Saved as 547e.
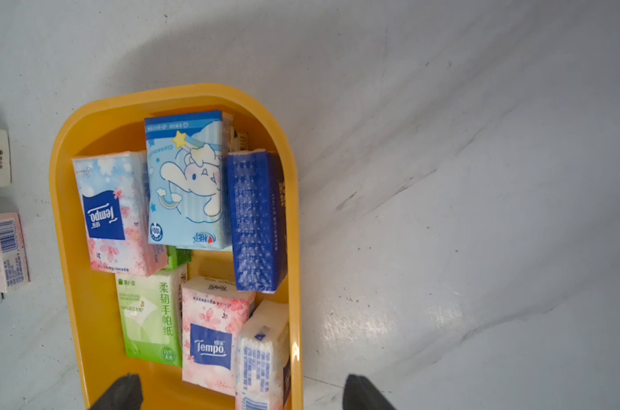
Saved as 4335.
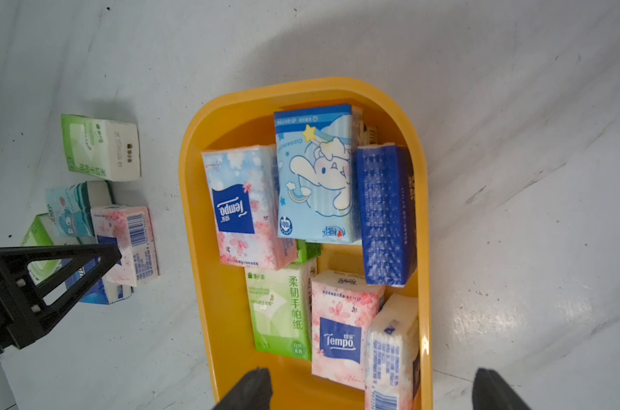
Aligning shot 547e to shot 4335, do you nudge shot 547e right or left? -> right
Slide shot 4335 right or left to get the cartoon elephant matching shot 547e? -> left
